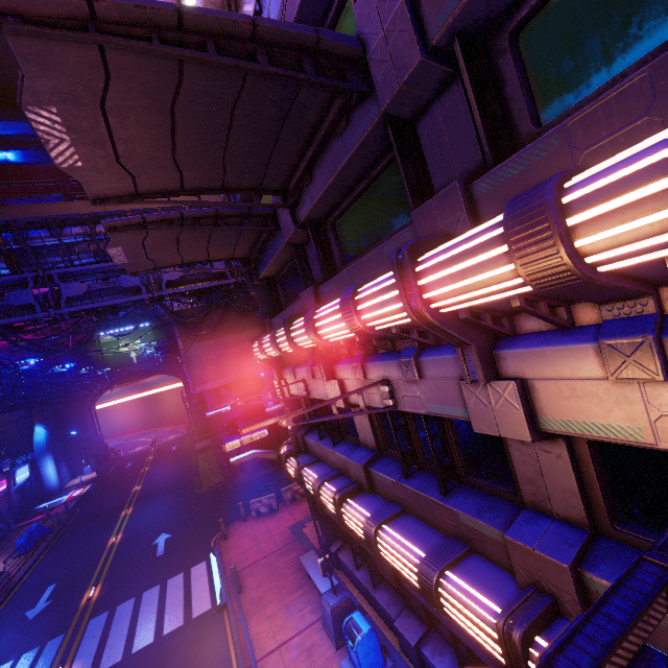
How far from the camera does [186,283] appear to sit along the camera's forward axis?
21172mm

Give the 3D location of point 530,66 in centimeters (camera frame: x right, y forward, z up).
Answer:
(218, 371, 297)

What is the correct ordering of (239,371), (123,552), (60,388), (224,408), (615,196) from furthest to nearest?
(60,388) → (239,371) → (123,552) → (224,408) → (615,196)

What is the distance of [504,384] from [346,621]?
9.12 meters

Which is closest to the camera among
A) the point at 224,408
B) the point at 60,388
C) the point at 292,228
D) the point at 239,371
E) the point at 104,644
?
the point at 292,228

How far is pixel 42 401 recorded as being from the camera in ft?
111

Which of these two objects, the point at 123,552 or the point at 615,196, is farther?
the point at 123,552

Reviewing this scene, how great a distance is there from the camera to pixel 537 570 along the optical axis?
430 centimetres

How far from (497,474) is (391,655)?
7.33 meters

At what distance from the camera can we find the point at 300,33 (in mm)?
4277

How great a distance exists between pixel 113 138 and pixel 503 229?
5.78 metres

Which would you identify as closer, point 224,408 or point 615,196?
point 615,196

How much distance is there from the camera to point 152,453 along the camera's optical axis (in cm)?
4744

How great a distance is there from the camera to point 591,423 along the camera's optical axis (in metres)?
3.39

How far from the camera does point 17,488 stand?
35969 millimetres

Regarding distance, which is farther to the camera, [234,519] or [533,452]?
[234,519]

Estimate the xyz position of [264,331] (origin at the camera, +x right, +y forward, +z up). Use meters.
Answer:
(-2.76, 13.27, 0.10)

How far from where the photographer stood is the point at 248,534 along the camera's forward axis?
17.5 meters

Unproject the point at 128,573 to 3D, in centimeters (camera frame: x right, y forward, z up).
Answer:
(-1071, 1744, -1251)

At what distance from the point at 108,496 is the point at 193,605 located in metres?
25.5

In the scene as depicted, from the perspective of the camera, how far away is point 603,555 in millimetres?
3916

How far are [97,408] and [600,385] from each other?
9701 centimetres

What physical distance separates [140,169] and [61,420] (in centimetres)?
5383
